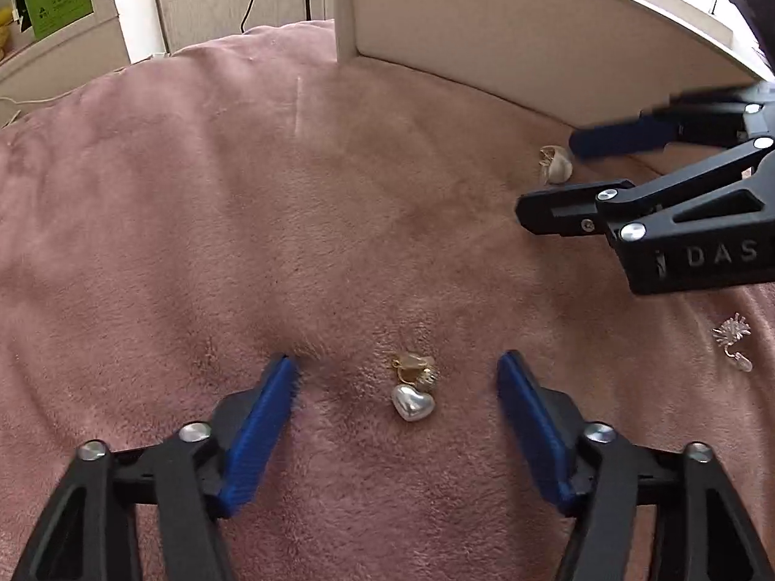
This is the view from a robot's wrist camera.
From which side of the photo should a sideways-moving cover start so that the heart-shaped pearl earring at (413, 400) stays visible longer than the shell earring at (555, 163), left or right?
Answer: right
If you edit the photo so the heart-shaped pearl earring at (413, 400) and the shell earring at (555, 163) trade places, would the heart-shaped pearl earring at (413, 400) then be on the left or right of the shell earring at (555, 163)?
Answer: right
